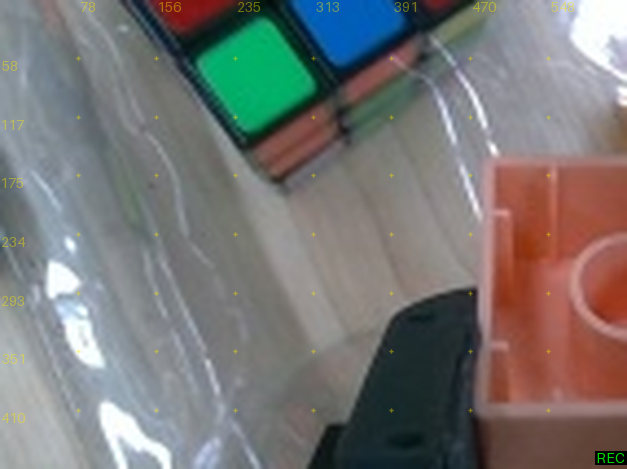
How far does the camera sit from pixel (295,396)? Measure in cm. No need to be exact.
22 cm
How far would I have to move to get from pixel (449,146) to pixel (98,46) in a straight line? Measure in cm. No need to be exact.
8 cm
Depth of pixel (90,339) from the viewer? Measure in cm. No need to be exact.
22 cm
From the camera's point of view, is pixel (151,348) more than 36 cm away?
no
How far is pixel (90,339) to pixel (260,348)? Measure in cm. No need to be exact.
3 cm
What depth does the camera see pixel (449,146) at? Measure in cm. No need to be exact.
22 cm
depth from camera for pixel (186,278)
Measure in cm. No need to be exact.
22 cm
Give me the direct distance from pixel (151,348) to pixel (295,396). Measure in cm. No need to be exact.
3 cm
